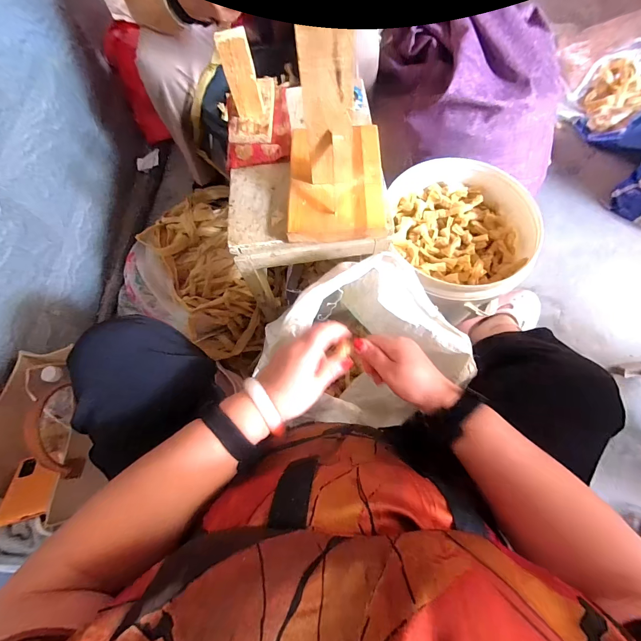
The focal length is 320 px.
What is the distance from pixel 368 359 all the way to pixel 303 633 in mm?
258

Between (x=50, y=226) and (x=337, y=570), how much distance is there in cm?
99.1

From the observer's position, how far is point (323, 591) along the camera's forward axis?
179 mm

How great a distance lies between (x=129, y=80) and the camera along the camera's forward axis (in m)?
1.107

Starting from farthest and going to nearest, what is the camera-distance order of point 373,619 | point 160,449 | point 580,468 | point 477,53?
1. point 477,53
2. point 580,468
3. point 160,449
4. point 373,619

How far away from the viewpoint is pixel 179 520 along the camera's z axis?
273 millimetres

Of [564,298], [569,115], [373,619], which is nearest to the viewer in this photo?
[373,619]

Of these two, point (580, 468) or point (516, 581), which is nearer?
point (516, 581)

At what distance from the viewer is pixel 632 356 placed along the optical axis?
0.793 metres

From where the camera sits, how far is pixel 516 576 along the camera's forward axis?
0.187 metres

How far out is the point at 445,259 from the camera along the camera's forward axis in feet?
1.990

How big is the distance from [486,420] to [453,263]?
1.166 ft

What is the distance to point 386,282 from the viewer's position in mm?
441

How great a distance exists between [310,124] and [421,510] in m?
0.425

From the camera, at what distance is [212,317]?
760 mm

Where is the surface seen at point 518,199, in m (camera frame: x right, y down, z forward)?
(0.380, -0.233, 0.613)

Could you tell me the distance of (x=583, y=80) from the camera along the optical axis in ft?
3.760

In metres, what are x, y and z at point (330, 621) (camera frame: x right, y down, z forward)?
(0.005, 0.159, 0.168)

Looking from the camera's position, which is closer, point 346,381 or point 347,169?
point 347,169

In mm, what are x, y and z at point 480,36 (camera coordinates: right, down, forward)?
(353, -626, 702)

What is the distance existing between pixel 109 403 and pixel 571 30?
2006mm

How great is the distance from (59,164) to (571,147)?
1.563 meters

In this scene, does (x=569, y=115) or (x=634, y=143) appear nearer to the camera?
(x=634, y=143)
